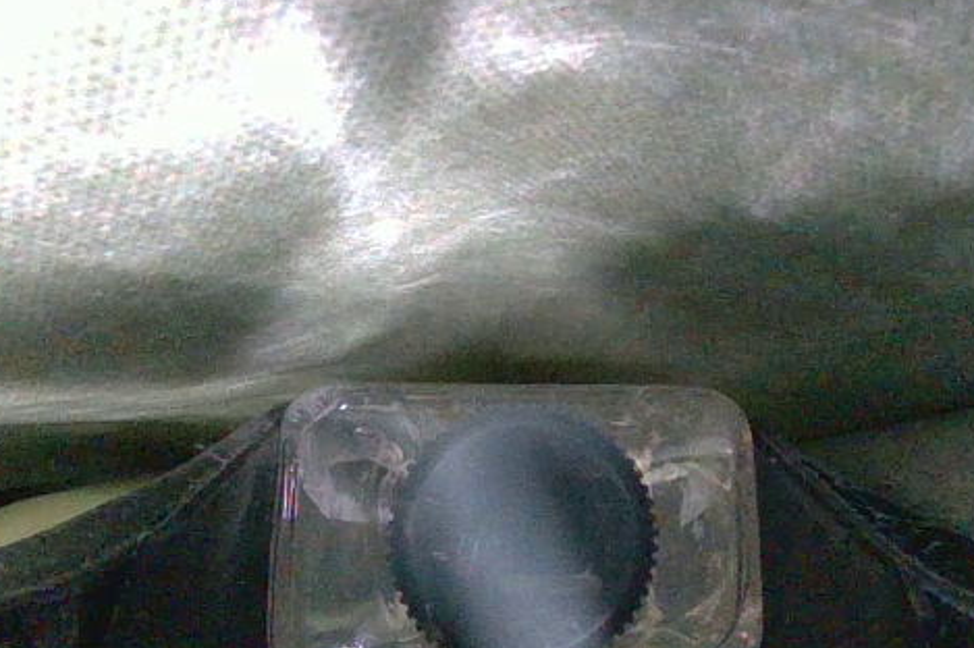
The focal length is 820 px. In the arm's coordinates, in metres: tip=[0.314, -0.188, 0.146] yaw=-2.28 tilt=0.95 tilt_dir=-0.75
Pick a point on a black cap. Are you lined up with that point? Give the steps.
Black cap: pixel (524, 530)
Spot straight below the gripper: (540, 429)
Error right in the picture ≈ -0.004 m
Error up in the picture ≈ -0.009 m
Picture right, in the arm's axes = (cos(yaw), sin(yaw)) = (cos(-2.28), sin(-2.28)) = (-0.651, -0.759)
Picture up, in the arm's axes = (-sin(yaw), cos(yaw)) = (0.759, -0.651)
Move = error right × picture right + error up × picture up = -0.004 × (-0.651, -0.759) + (-0.009) × (0.759, -0.651) = (-0.004, 0.009) m
Target = tip + move = (0.314, -0.188) + (-0.004, 0.009) = (0.310, -0.179) m
Length of the move = √((-0.004)² + 0.009²) = 0.010 m
Lined up (within 0.02 m)? 0.010 < 0.02, so yes
